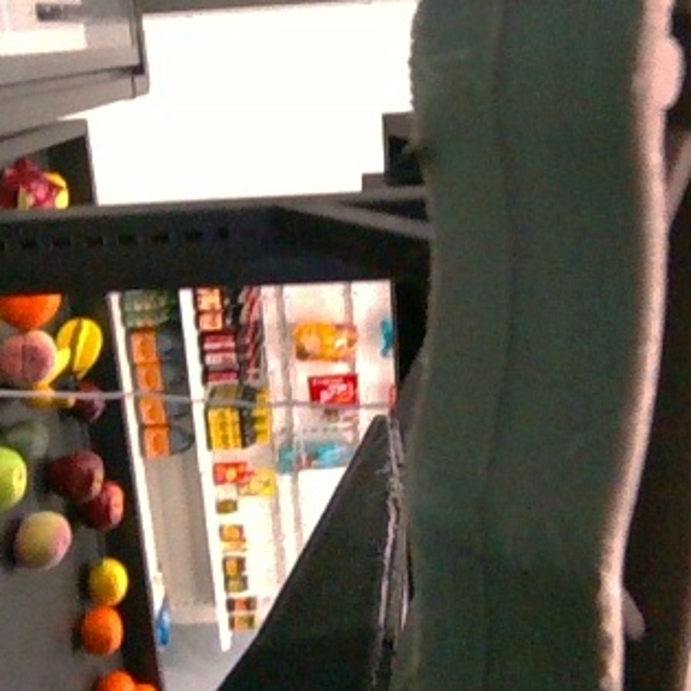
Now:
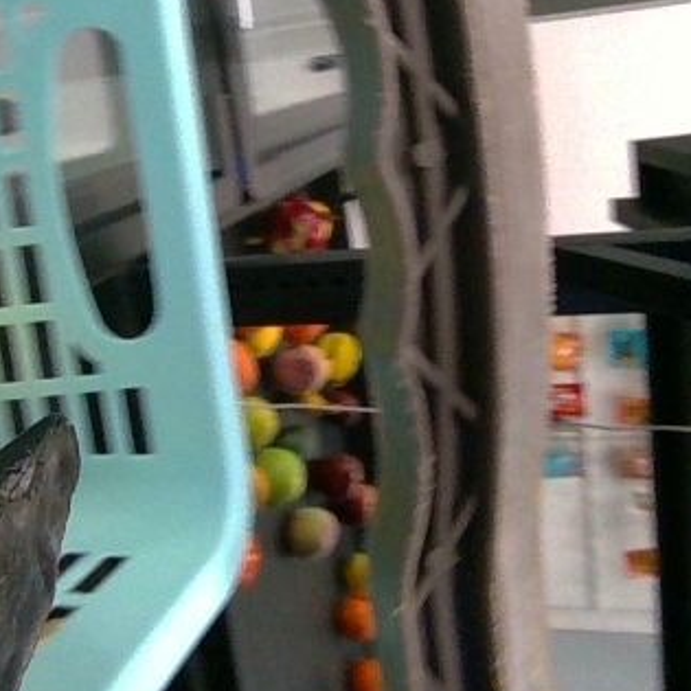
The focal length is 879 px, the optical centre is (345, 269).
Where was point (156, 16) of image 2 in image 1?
out of view
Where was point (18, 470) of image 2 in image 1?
on the gripper
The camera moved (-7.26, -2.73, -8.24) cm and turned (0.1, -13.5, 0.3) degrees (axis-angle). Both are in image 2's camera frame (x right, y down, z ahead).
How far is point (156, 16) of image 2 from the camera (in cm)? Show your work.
Same point in image 1: out of view, so can't triangulate
Estimated depth ~ 30.4 cm
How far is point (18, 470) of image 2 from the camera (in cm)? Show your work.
Same point in image 1: it moves with the camera, so can't triangulate
Estimated depth ~ 8.6 cm
